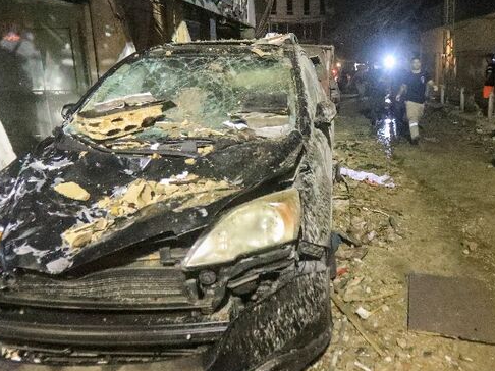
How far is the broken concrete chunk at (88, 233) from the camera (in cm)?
188.3
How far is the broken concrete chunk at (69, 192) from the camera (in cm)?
218.4
